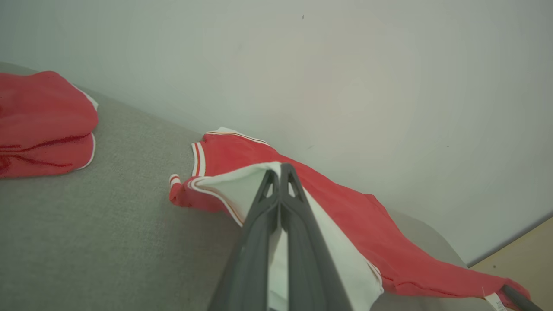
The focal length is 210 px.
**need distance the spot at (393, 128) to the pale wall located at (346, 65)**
That's roughly 9.1 inches.

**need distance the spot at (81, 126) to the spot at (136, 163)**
That's roughly 2.6 inches.

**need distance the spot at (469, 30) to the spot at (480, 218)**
That's roughly 32.1 inches.

